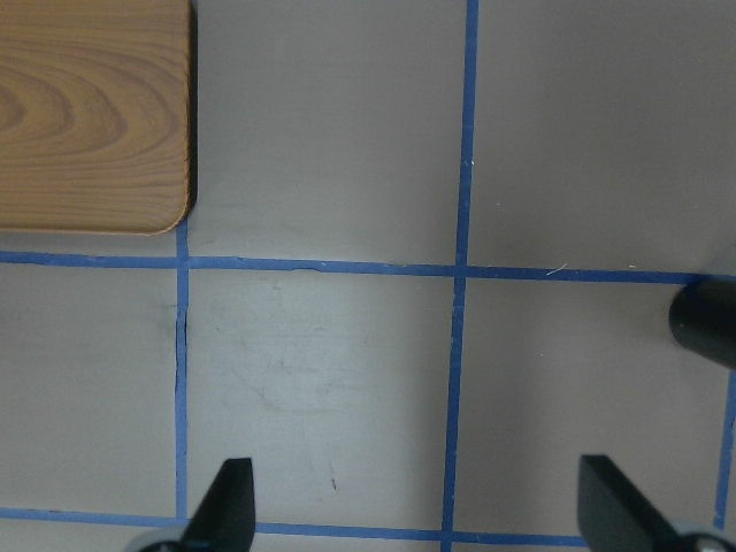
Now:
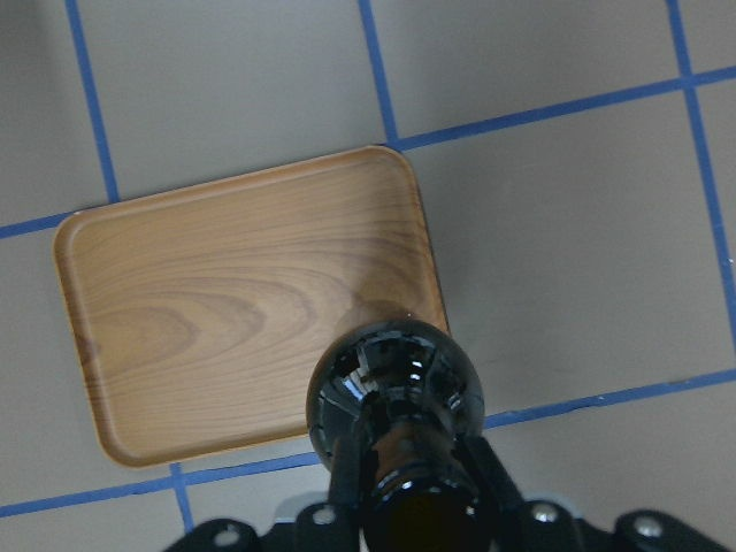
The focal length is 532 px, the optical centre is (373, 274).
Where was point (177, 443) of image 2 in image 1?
out of view
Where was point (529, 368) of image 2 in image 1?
[263, 220]
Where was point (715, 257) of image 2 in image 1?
[459, 156]
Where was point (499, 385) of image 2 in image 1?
[232, 230]
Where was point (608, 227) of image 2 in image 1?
[367, 103]
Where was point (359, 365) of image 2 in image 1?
out of view
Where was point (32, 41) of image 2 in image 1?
out of view
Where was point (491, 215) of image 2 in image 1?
[259, 64]
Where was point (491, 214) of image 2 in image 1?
[260, 63]
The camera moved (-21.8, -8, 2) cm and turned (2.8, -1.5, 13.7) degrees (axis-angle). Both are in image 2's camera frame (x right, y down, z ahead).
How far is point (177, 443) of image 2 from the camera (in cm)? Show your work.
Match in image 1: out of view, so can't triangulate
Depth: about 45.6 cm
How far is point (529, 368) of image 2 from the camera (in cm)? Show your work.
Match in image 1: (263, 220)
Lens distortion: small
With the camera's turn undone = (263, 220) rotated by (-2.8, 1.5, -13.7) degrees = (271, 272)
Disparity in x = 271 - 529 = -258 px
Pixels from centre = 271 - 373 = -102 px
Depth = (focal length * move right - pixels from centre * move ahead) / disparity = (532 * (-21.8) - (-102) * 2) / (-258) = (-11597.6 - (-204)) / (-258) = -11393.6 / (-258) = 44.2 cm
